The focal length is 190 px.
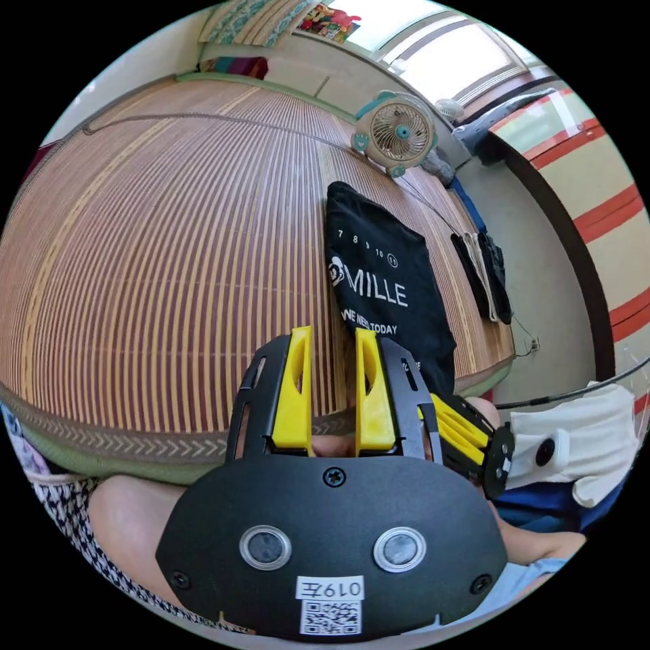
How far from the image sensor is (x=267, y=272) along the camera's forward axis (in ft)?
0.85

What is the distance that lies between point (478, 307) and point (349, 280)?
0.75 meters

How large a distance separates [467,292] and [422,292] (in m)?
0.43

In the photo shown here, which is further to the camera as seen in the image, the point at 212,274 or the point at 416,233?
the point at 416,233

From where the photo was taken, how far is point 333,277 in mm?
297

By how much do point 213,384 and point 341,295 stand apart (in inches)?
8.63

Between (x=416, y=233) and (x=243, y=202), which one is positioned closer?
(x=243, y=202)

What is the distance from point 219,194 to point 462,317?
0.75m

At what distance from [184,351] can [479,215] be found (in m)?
2.18

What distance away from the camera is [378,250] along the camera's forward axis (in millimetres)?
373

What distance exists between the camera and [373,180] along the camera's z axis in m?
0.54

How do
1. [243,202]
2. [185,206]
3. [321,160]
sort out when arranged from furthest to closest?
[321,160] > [243,202] > [185,206]

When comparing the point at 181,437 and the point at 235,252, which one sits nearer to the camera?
the point at 181,437

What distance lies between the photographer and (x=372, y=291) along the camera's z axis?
338 mm

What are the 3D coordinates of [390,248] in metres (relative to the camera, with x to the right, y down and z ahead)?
(0.143, -0.189, 0.402)

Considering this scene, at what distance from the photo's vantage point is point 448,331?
431 millimetres

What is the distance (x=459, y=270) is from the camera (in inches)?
27.03

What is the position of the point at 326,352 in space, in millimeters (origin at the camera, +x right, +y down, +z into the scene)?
(-2, 30, 280)

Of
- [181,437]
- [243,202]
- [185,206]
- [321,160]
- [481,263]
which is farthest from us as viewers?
[481,263]

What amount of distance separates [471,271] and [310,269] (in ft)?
2.72

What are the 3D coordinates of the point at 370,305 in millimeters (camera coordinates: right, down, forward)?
(75, -46, 333)

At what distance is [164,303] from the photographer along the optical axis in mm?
180

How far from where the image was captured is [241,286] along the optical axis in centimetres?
23.4
